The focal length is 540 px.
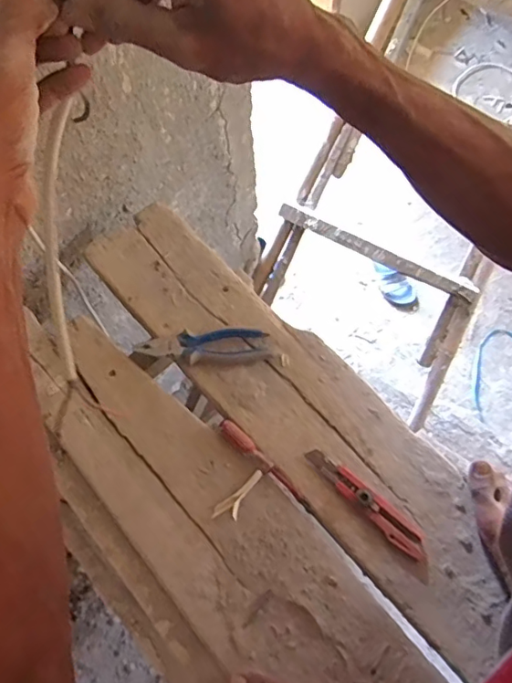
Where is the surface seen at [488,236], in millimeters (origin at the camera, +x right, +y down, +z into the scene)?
(159, -73, 364)

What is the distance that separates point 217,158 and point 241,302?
552 mm

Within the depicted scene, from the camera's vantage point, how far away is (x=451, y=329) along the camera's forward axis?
1672 mm

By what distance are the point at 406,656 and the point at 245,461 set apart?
275mm

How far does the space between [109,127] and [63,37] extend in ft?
1.965

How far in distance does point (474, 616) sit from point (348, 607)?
143mm

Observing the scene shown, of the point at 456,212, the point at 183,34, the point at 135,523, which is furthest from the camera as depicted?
the point at 135,523

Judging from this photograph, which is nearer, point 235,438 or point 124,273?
point 235,438

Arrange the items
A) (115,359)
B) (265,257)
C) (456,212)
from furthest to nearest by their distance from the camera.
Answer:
(265,257) > (115,359) > (456,212)

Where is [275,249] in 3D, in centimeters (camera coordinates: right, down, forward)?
(6.5, -32.4, 185.1)

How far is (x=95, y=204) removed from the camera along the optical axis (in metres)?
0.917

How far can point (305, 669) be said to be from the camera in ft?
2.123

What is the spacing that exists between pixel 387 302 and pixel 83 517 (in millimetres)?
1530

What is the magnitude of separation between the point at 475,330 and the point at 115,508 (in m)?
1.625

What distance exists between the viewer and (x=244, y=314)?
80.9cm

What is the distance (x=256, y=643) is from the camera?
65.5 cm

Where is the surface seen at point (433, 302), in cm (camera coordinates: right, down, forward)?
(64.7, -15.0, 197.8)

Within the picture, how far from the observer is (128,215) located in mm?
1006

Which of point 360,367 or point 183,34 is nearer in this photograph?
point 183,34

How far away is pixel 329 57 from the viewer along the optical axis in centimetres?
28.0

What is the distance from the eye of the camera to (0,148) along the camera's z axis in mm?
228

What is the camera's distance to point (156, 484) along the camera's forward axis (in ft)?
2.373
